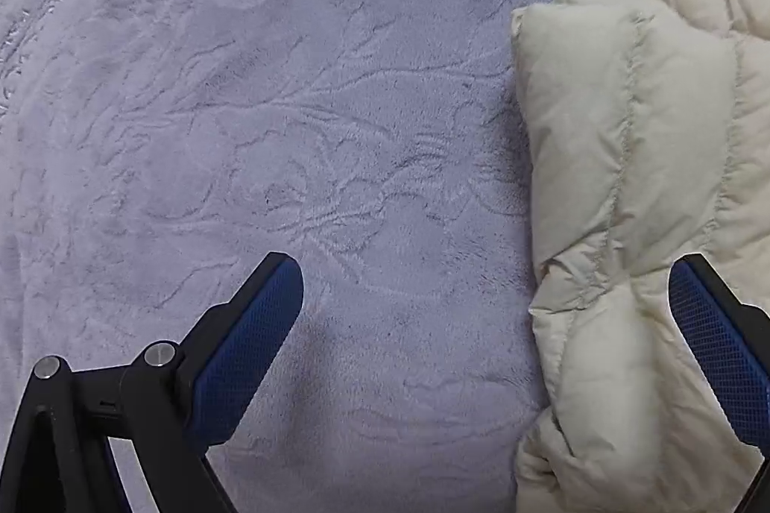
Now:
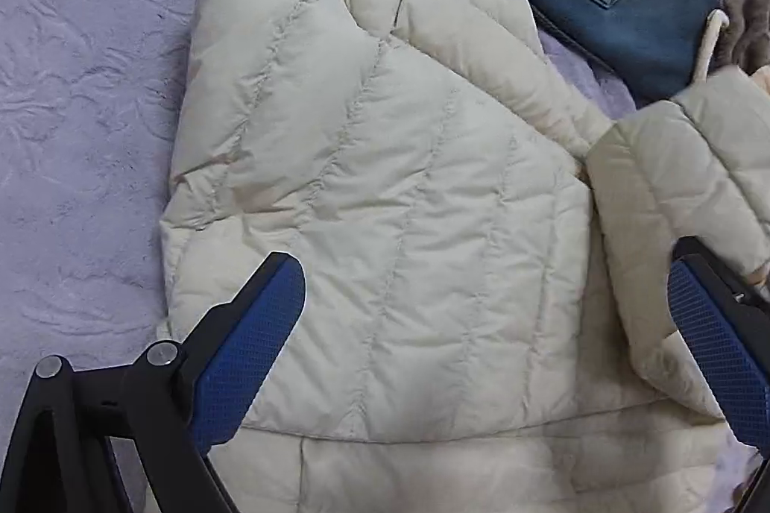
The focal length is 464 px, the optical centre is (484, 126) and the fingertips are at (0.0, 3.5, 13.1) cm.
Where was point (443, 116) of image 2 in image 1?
out of view
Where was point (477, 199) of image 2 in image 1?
out of view
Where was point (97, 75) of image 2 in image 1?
[411, 167]
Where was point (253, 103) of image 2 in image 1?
[624, 156]
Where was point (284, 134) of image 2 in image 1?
[667, 183]
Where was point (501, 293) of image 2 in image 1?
out of view
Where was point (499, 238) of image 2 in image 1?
out of view
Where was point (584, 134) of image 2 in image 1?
out of view
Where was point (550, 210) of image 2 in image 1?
out of view
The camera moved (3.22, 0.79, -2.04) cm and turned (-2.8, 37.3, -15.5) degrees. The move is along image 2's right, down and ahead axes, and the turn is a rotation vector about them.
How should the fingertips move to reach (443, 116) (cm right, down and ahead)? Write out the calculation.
In image 1: out of view, so can't triangulate
Estimated depth ≈ 20.6 cm
Right of the camera = (x - centre x) · depth / focal length = (443 - 484) · 20.6 / 464 = -1.8 cm
Down from the camera = (y - centre y) · depth / focal length = (116 - 126) · 20.6 / 464 = -0.4 cm
Offset = (right, down, depth) - fingertips = (-1.8, -0.4, 20.6) - (0.0, 3.5, 13.1) = (-1.8, -3.9, 7.5) cm
Between the fingers? no
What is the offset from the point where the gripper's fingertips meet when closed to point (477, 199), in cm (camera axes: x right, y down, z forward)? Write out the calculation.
In image 1: out of view, so can't triangulate
Estimated depth ≈ 20.8 cm
Right of the camera = (x - centre x) · depth / focal length = (477 - 484) · 20.8 / 464 = -0.3 cm
Down from the camera = (y - centre y) · depth / focal length = (199 - 126) · 20.8 / 464 = 3.3 cm
Offset = (right, down, depth) - fingertips = (-0.3, 3.3, 20.8) - (0.0, 3.5, 13.1) = (-0.3, -0.2, 7.7) cm
Between the fingers? no
